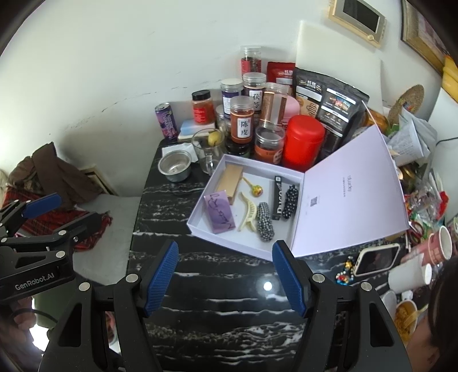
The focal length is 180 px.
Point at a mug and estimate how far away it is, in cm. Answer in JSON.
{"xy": [209, 138], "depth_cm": 53.7}
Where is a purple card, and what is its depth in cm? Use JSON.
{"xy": [217, 203], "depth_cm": 39.6}
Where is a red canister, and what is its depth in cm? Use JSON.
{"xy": [304, 132], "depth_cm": 37.2}
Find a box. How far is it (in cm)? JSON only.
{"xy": [350, 202], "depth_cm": 22.6}
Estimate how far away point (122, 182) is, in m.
0.87
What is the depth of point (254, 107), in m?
0.39
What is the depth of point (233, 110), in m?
0.39
